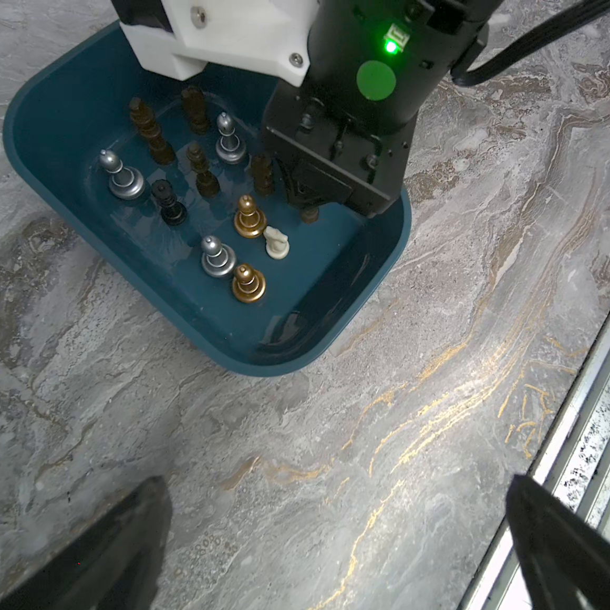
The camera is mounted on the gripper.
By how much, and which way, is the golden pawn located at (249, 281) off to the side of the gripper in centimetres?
Left: 6.5 cm

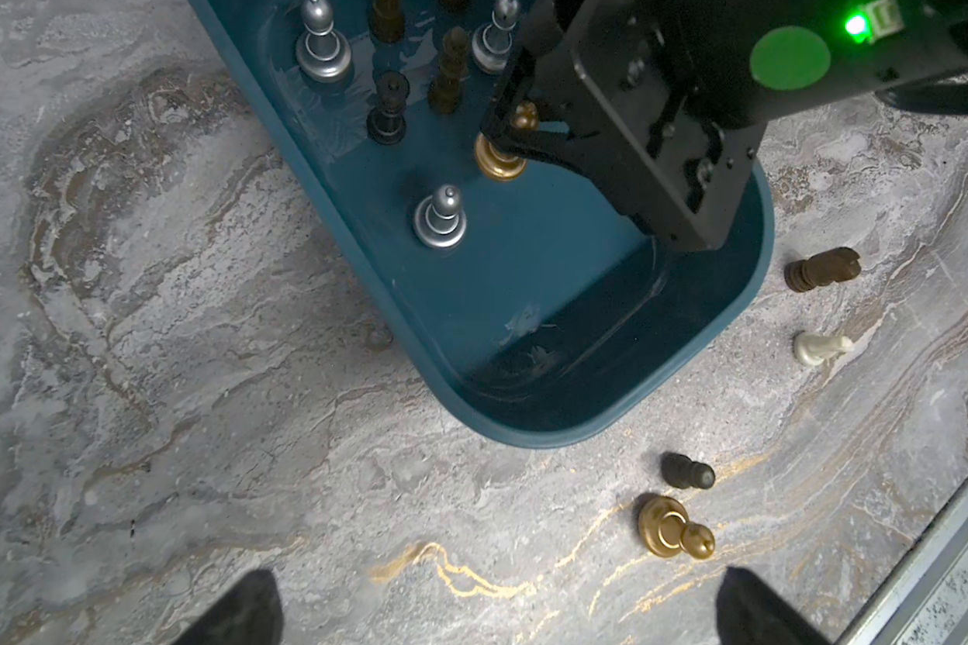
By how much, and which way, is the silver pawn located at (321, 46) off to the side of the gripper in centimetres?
Left: 8.2 cm

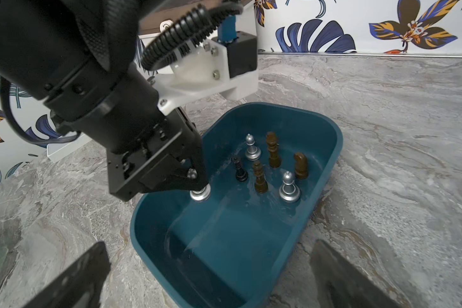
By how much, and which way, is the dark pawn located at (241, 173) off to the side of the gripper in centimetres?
Right: 4.0 cm

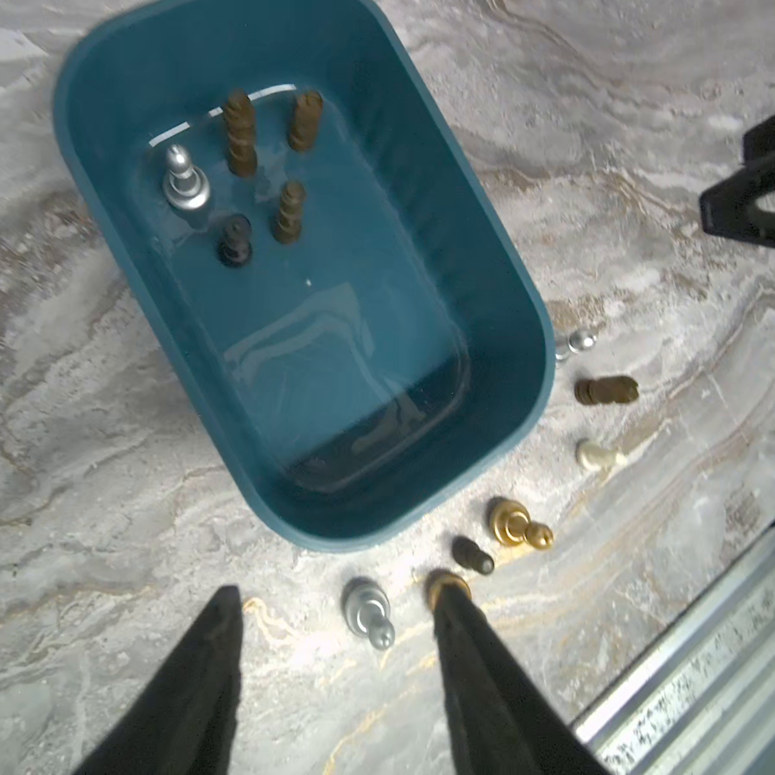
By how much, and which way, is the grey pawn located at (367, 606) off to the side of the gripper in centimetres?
Right: 1.2 cm

